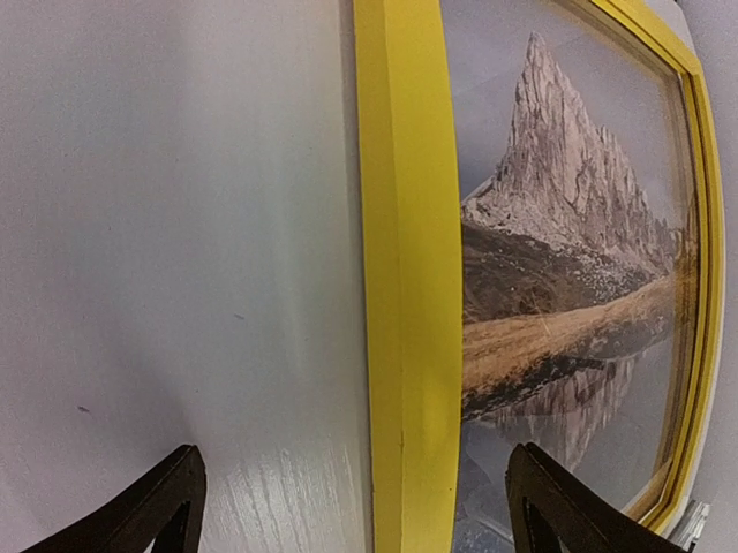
- Tell me which of the spot at (612, 466) and the spot at (322, 296) is more distant from the lens. Format: JSON
- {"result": "spot at (612, 466)"}
- Please give distance of the spot at (612, 466) from the spot at (126, 319). Report lengths in meters. Format: JSON
- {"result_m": 0.272}
- What's the depth of the spot at (126, 319) in this frame? Report lengths in meters. Format: JSON
- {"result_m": 0.085}
- What's the camera's distance to the spot at (412, 249)? Report lengths in meters. Format: JSON
- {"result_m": 0.099}
- Estimate depth: the spot at (377, 131). Report lengths in meters. Format: JSON
- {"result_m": 0.100}
- What's the spatial distance between the spot at (377, 131) and the spot at (170, 159)? Report lengths in meters. Format: JSON
- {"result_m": 0.054}
